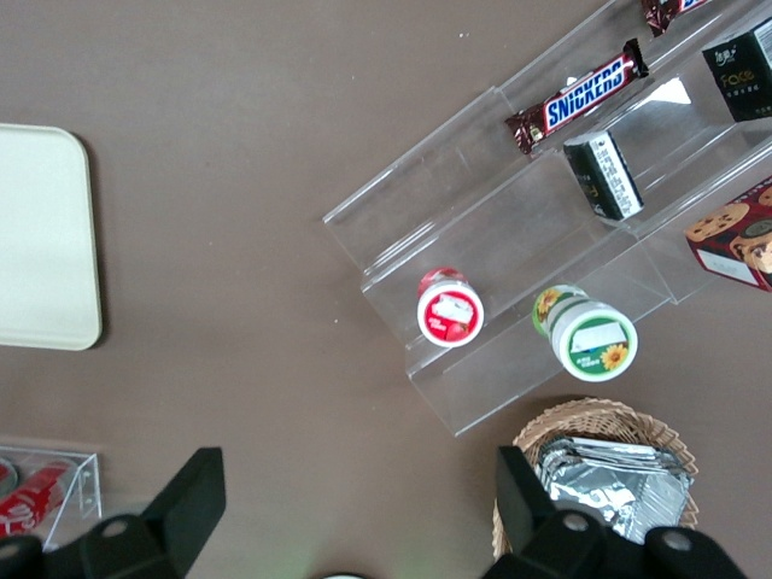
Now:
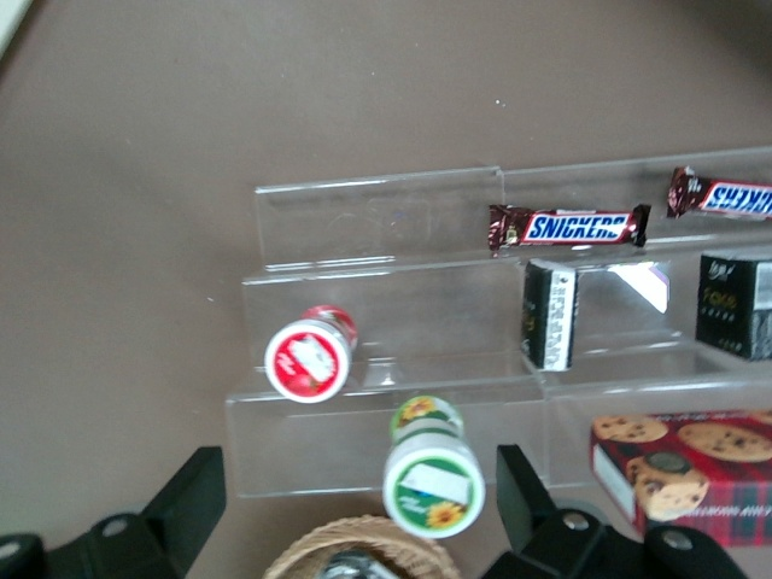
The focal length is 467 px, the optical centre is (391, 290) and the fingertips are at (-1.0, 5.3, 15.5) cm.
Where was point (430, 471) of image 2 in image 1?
[587, 332]
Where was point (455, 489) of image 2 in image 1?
[612, 333]
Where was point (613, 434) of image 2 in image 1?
[707, 233]
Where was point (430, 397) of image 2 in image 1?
[550, 288]
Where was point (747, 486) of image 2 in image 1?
out of view
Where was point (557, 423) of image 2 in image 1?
[657, 252]
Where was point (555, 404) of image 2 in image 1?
[647, 239]
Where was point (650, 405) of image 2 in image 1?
[726, 195]
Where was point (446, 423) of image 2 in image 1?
[575, 297]
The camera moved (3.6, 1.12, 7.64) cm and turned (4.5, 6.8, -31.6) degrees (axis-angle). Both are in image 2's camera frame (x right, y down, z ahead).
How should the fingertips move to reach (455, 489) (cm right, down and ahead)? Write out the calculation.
Same point in image 1: (612, 333)
Lens distortion: small
With the camera's turn undone = (612, 333) rotated by (-4.5, -6.8, 31.6) degrees = (491, 459)
Parallax in x = 491 - 455 = 36 px
Pixels from centre = 491 - 391 = 100 px
Depth = (focal length × move right - pixels from centre × move ahead) / parallax = (467 × 3.6 - 100 × 7.64) / 36 = (1681.2 - 764) / 36 = 917.2 / 36 = 25.5 cm
Right of the camera = (x - centre x) × depth / focal length = (455 - 391) × 25.5 / 467 = 3.5 cm
Down from the camera = (y - centre y) × depth / focal length = (489 - 290) × 25.5 / 467 = 10.9 cm
Offset = (right, down, depth) - fingertips = (3.5, 10.9, 25.5) - (-1.0, 5.3, 15.5) = (4.5, 5.6, 10.0) cm
Would closing now pinch that exact spot? no
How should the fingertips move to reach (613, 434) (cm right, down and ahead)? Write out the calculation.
Same point in image 1: (707, 233)
Lens distortion: small, but the point shifts too little to triangulate reliably
Estimated depth ≈ 30.5 cm
Right of the camera ≈ 14.6 cm
Down from the camera ≈ 9.6 cm
Offset = (right, down, depth) - fingertips = (14.6, 9.6, 30.5) - (-1.0, 5.3, 15.5) = (15.6, 4.3, 15.0) cm
Would closing now pinch that exact spot? no
